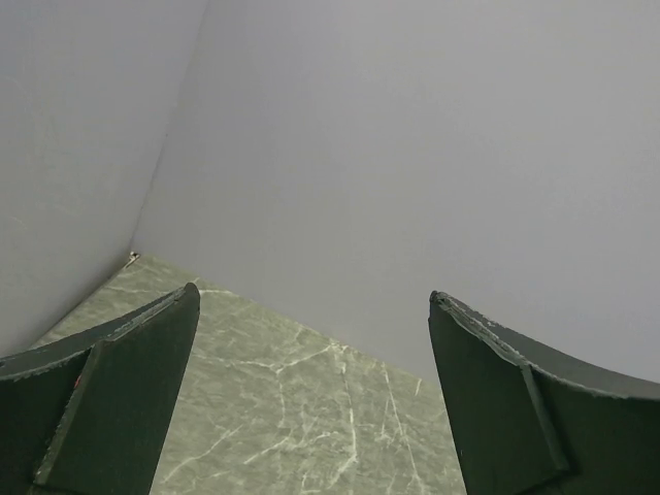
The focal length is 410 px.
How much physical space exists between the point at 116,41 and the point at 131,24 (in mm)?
31

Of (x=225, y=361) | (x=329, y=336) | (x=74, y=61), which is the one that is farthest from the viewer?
(x=329, y=336)

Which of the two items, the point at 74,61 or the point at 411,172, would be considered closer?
the point at 74,61

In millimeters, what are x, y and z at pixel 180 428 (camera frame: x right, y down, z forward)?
(-191, 230, 517)

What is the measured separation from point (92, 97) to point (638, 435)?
1.733ft

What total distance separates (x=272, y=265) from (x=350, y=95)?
0.34 meters

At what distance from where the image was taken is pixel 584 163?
0.66m

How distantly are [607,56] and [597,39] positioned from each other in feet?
0.10

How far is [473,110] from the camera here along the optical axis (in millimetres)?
645

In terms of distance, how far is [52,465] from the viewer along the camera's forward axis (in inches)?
2.88

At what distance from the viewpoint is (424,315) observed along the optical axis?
80.6 cm

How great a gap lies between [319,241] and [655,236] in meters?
0.60

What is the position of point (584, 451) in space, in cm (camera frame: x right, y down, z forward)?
(3.9, 3.0, 6.0)

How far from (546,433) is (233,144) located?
0.69m

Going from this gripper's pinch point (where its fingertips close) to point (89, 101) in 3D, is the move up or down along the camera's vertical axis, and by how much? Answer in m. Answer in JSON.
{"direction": "up", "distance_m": 0.181}

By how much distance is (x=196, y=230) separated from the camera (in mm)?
767

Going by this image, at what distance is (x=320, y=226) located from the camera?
746mm

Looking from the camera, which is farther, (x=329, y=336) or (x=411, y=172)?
(x=329, y=336)

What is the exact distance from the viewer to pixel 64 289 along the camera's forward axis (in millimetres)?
581

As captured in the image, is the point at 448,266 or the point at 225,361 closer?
the point at 225,361

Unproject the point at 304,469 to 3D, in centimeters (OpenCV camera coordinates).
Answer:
(-3.3, 30.2, 55.1)

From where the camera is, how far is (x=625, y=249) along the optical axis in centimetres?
71.9

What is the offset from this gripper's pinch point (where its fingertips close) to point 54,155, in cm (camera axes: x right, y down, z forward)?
(-28.4, -11.8, 27.3)

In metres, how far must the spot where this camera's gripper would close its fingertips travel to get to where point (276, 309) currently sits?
0.69

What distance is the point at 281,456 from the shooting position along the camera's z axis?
55.2cm

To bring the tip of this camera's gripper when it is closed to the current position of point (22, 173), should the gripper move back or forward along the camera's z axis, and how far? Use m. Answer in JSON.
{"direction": "forward", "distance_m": 0.237}

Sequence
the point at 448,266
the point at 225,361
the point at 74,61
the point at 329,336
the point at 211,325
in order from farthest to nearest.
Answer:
the point at 329,336, the point at 448,266, the point at 211,325, the point at 225,361, the point at 74,61
